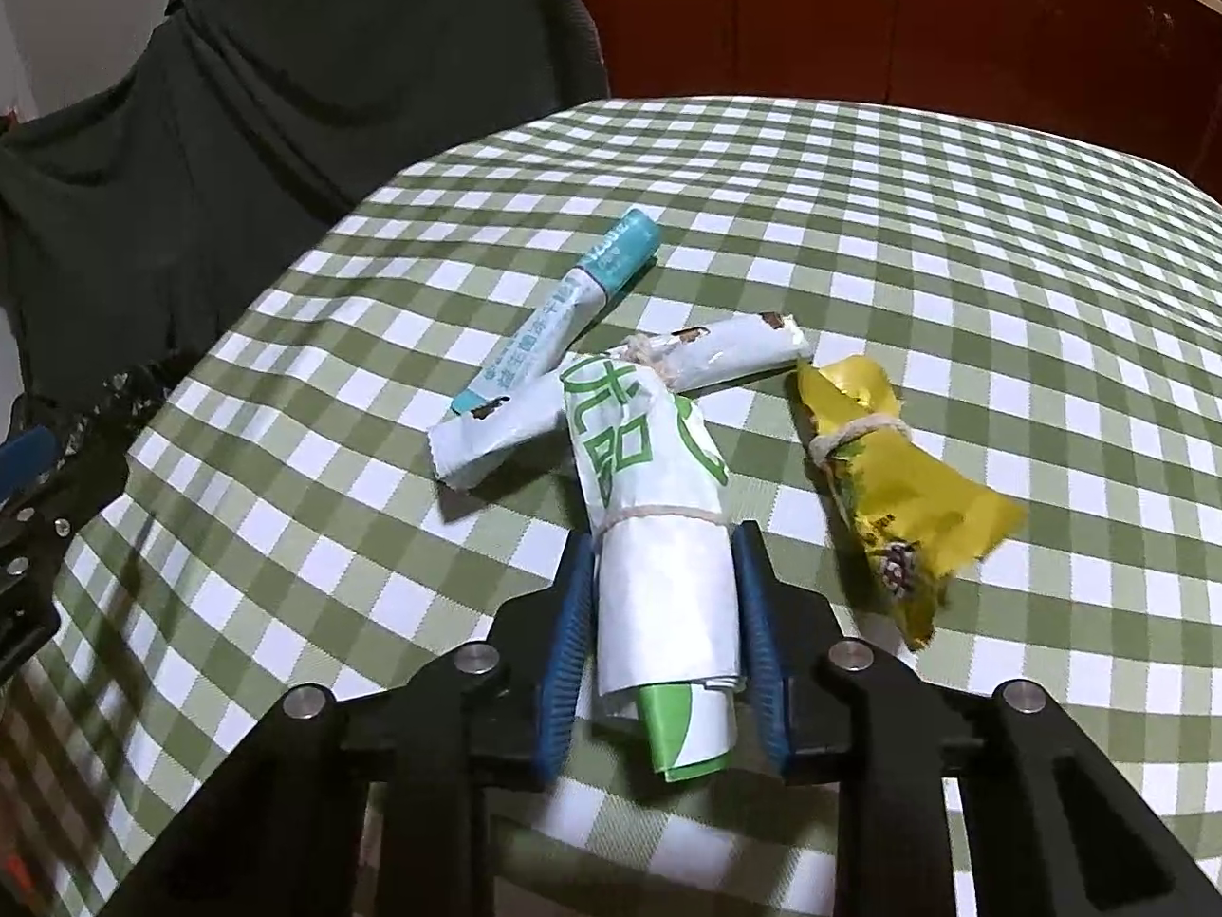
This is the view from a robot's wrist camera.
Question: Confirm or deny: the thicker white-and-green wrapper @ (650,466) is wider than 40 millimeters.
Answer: No

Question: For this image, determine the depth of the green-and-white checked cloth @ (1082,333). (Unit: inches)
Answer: 6.8 inches

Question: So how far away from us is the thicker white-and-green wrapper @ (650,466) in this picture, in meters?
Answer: 0.111 meters

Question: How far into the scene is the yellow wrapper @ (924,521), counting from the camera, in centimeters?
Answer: 10.6 centimeters

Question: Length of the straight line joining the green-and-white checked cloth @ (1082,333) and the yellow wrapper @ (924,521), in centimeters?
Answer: 13.3 centimeters

